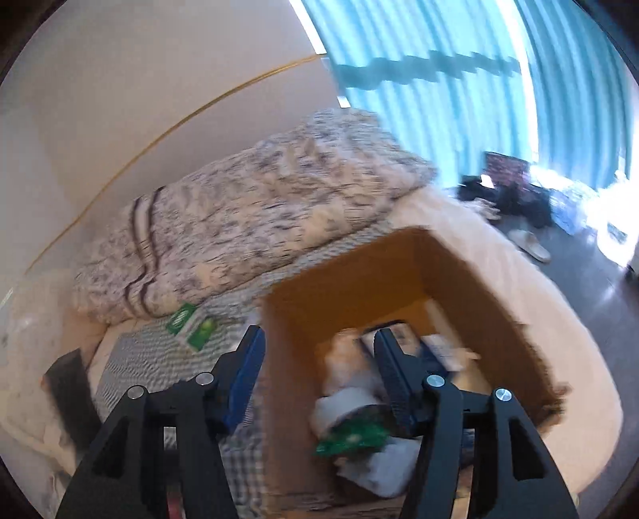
Need depth of the spot at (192, 174) from the camera.
A) 1.657 m B) 0.493 m C) 0.904 m
C)
Does the spot at (329, 141) lie farther from the camera than the spot at (190, 354)?
A) Yes B) No
A)
What's the z-distance of the spot at (423, 424) from the camera?
A) 0.061 m B) 0.040 m C) 0.091 m D) 0.135 m
A)
Which sits closer to the camera, the spot at (451, 142) or the spot at (370, 277), in this frame?
A) the spot at (370, 277) B) the spot at (451, 142)
A)
Next, the distance between the spot at (370, 277) and the spot at (451, 142).
A) 0.507 m B) 1.489 m C) 1.040 m D) 0.726 m
B)
How far is the spot at (394, 453) from me, looking through this camera?
A) 0.080 m B) 0.117 m C) 0.172 m D) 0.252 m
C)
Distance, the spot at (190, 354) to the spot at (423, 424)?
A) 0.825 m B) 0.588 m
B)
Estimate, in the real 3D scene, the distance from the spot at (329, 141) to the spot at (394, 453).
A) 0.741 m B) 1.630 m
A)
